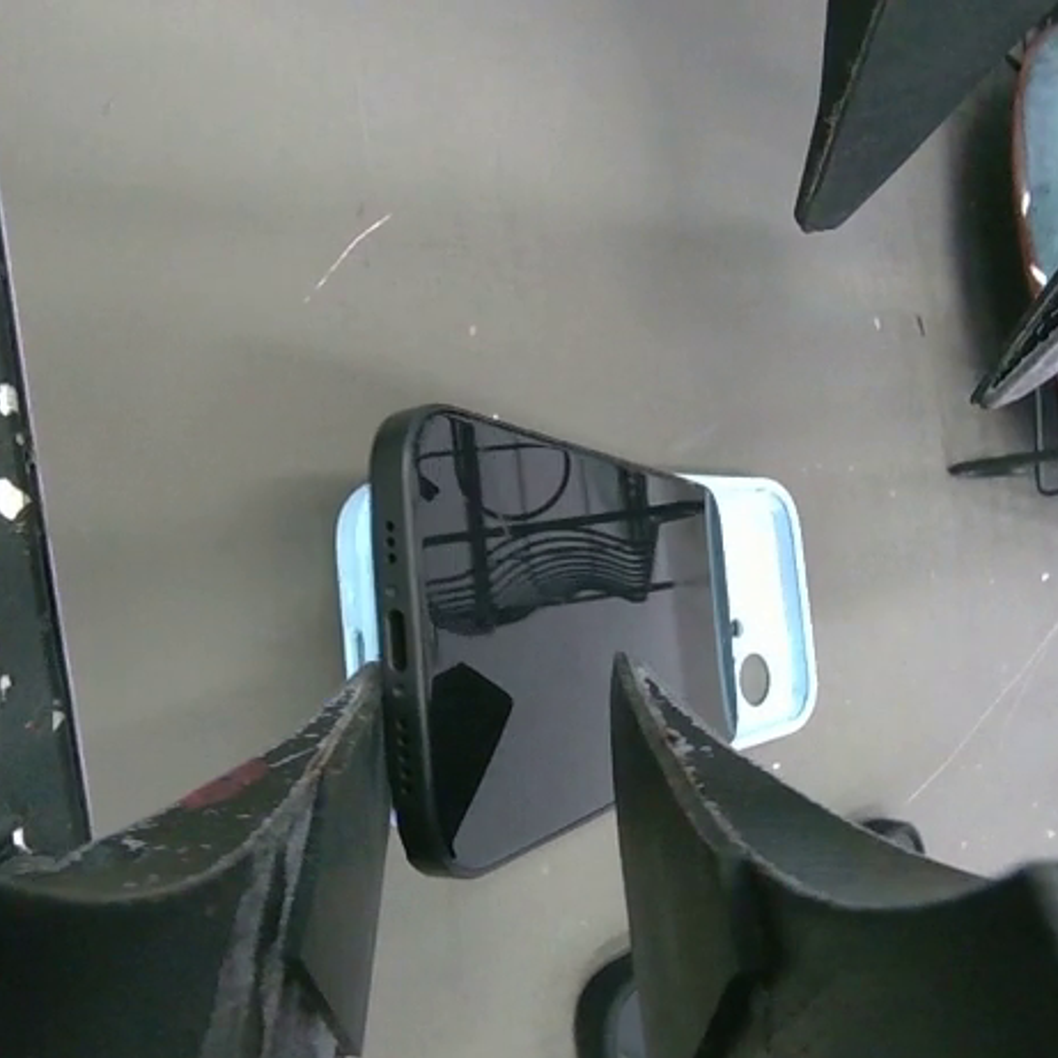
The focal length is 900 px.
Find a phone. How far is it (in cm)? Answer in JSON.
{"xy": [533, 556], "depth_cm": 16.9}
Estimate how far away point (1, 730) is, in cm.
14.9
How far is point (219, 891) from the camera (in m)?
0.061
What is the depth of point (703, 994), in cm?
7.4
